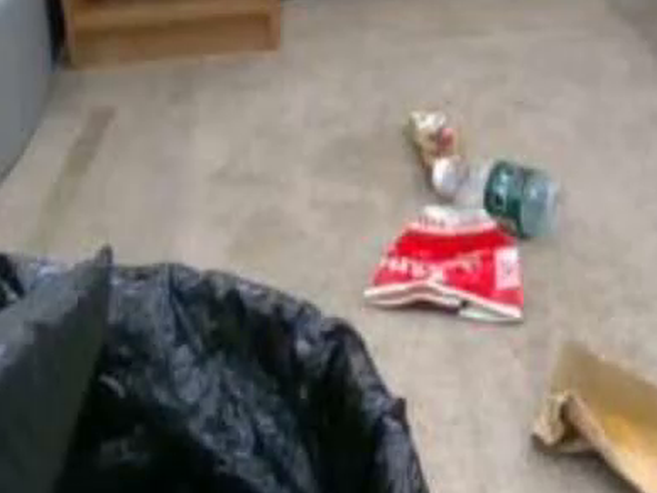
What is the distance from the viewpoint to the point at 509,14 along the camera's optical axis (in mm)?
1671

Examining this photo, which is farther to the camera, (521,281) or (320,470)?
(521,281)

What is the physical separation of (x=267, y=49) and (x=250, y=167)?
453mm

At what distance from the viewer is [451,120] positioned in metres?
1.28

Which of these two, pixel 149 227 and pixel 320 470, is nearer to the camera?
pixel 320 470

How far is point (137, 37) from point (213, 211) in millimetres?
601

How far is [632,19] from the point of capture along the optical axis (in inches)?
62.76

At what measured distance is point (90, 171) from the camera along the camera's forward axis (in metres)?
1.23

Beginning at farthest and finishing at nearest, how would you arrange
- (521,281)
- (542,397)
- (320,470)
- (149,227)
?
(149,227)
(521,281)
(542,397)
(320,470)

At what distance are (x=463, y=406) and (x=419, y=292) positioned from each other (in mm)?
145

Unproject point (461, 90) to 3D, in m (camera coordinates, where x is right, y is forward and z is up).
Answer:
(0.223, 1.376, 0.193)

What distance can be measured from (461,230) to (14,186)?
0.67 m

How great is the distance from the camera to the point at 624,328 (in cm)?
83.2

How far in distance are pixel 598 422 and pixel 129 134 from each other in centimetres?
89.8

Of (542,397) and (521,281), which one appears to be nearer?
(542,397)

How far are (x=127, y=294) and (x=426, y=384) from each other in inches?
18.48

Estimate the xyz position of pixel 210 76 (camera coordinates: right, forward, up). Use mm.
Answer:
(-210, 1510, 228)

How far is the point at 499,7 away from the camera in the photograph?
5.630 ft

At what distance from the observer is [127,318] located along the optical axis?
0.36 metres

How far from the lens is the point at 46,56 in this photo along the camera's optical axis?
1.47 meters

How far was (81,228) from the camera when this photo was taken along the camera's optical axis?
3.567ft

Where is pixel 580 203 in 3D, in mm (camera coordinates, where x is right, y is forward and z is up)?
(322, 1045, 41)

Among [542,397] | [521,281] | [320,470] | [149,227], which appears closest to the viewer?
[320,470]
